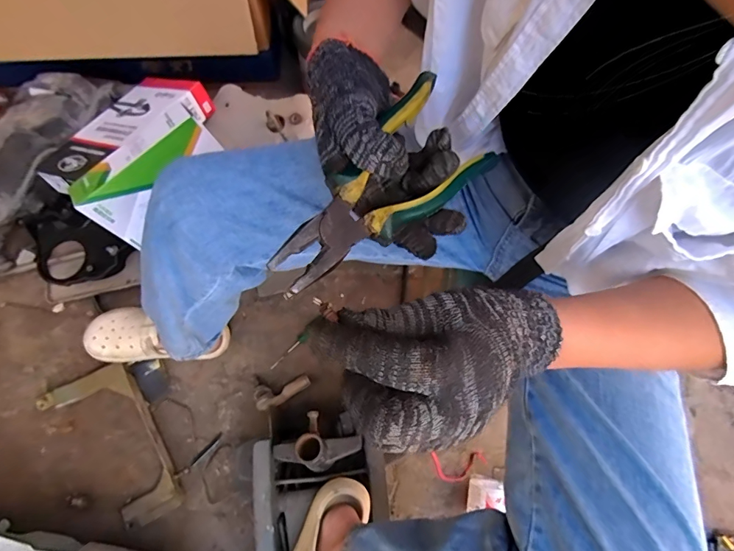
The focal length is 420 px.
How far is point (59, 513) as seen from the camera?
0.806 metres

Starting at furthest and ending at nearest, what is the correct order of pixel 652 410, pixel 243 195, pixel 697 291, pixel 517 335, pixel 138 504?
pixel 138 504, pixel 243 195, pixel 652 410, pixel 697 291, pixel 517 335

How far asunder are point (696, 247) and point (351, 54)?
25.8 centimetres

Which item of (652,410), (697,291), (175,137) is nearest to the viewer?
(697,291)

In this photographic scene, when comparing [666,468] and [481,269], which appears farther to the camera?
[481,269]

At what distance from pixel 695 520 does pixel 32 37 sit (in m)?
1.260

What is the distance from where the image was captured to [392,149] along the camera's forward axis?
10.57 inches

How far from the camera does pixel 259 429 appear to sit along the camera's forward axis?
0.846 m

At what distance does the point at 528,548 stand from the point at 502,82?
1.306ft

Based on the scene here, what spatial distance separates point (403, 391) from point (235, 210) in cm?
34.5

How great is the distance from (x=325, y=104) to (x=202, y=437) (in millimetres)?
775

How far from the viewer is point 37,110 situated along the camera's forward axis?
2.777ft

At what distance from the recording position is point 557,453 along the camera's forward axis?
15.78 inches

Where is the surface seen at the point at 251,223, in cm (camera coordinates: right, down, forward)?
(-13.4, -6.1, 48.9)

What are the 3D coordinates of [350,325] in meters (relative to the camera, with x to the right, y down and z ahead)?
(-0.009, 0.026, 0.218)

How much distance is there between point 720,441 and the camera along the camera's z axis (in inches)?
32.98

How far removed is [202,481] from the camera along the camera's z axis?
0.813 metres

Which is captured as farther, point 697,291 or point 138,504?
point 138,504

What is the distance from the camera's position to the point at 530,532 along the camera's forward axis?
0.384 metres

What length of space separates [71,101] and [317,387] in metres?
0.756

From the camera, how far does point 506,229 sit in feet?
1.469

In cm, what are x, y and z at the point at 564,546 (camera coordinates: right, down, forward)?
(17.2, 23.5, 35.4)

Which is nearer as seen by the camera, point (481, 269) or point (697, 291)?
point (697, 291)
